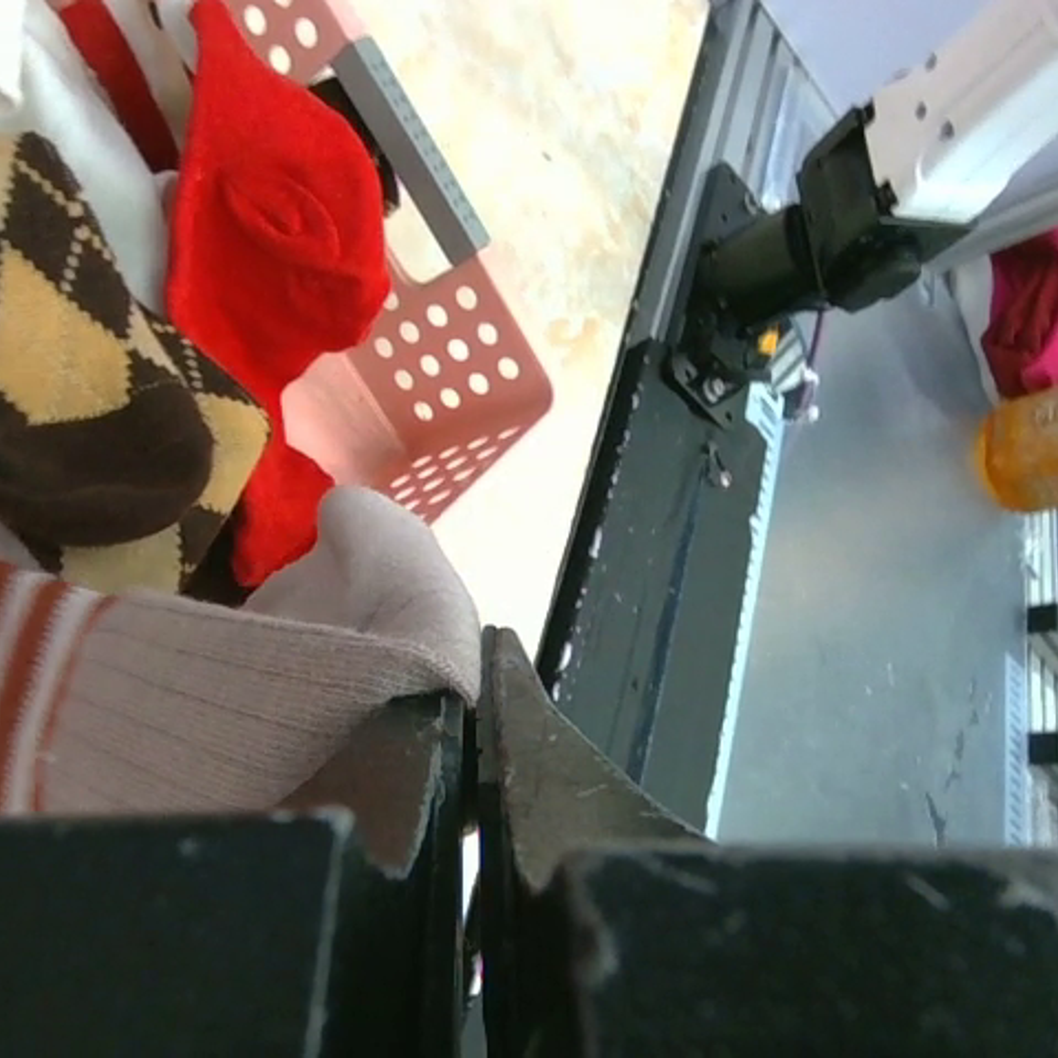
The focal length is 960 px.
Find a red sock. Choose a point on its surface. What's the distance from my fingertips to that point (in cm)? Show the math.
Where the fingertips would meet: at (473, 653), depth ≈ 14.9 cm
Red sock: at (281, 241), depth ≈ 26.3 cm
Forward = object depth − fingertip depth = 26.3 − 14.9 = 11.4 cm
Right of the fingertips ≈ -5.3 cm
Down from the fingertips ≈ -9.9 cm
Straight-line distance = √(forward² + right² + down²) = √(11.4² + (-5.3)² + (-9.9)²) = 16.0 cm
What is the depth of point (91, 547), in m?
0.22
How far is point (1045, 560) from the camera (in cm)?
91.4
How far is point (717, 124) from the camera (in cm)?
66.4
